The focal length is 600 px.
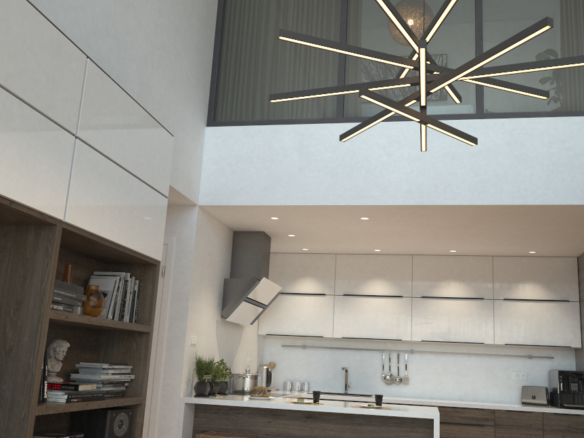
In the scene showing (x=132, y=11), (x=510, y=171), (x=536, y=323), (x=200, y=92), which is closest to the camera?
(x=132, y=11)

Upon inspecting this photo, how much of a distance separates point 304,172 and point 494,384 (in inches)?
133

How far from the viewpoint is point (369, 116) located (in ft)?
16.2

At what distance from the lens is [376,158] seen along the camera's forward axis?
4.82m

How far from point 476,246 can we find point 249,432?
292 cm

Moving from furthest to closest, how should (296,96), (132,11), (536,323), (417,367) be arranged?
(417,367) → (536,323) → (132,11) → (296,96)

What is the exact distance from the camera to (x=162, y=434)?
4640 millimetres

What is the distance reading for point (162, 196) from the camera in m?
3.58

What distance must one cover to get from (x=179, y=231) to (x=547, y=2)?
356cm

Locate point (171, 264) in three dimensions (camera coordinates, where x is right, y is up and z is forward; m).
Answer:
(-0.99, -0.37, 4.96)

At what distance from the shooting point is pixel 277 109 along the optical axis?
16.9 ft

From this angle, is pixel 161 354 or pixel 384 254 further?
pixel 384 254

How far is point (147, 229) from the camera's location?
3.39 m

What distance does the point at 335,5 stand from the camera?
5.29m

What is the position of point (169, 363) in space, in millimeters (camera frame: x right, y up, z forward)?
(-970, -1149, 4768)

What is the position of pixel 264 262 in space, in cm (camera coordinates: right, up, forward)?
(-27, -43, 593)

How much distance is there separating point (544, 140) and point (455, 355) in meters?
2.92

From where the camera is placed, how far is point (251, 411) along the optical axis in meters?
4.76

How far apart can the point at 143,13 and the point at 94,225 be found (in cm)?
188

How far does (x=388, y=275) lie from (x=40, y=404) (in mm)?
4604

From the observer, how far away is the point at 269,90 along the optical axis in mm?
5224

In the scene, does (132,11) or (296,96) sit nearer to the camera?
(296,96)

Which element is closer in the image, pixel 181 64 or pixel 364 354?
pixel 181 64
